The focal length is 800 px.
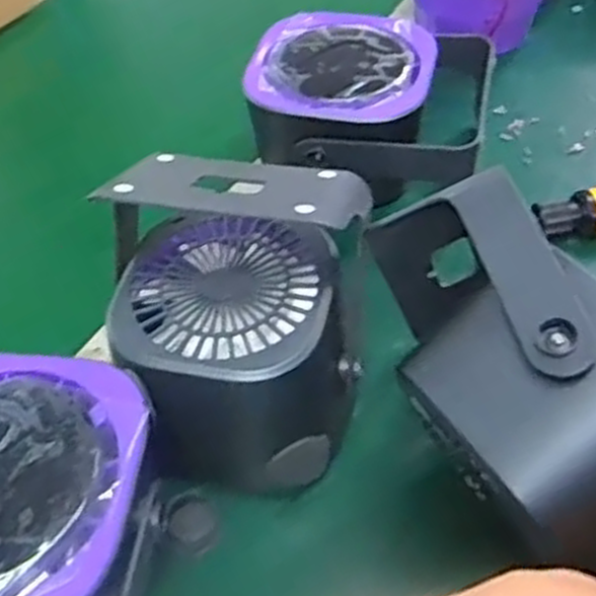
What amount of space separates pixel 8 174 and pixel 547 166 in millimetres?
918

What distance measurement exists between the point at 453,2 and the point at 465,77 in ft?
0.389

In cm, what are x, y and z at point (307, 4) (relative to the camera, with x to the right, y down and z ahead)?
(3.0, -87.8, 231.8)

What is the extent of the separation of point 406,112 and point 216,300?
0.216 m

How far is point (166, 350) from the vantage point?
44.1 cm

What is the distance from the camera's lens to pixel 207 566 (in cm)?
47.5

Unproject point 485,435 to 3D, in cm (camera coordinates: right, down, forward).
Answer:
(8.3, 5.9, 37.1)

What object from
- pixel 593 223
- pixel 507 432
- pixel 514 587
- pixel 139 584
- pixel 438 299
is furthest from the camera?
pixel 593 223

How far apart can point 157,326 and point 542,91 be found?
1.524 feet

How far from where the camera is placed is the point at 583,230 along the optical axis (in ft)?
2.001

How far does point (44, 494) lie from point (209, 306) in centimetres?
13.4

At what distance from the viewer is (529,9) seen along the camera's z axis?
75.2 cm

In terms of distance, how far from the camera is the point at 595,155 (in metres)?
0.667

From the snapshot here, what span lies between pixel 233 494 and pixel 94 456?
11.3 centimetres

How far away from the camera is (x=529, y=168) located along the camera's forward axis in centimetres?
66.7

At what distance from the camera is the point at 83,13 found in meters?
1.969

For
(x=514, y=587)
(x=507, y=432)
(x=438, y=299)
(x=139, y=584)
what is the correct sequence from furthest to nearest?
(x=438, y=299), (x=139, y=584), (x=507, y=432), (x=514, y=587)

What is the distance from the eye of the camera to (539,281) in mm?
391

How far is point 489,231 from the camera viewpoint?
0.411m

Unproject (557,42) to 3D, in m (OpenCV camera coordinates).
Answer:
(0.258, -0.254, 0.780)

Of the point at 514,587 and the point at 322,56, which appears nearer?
the point at 514,587

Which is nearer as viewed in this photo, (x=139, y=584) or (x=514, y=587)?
(x=514, y=587)
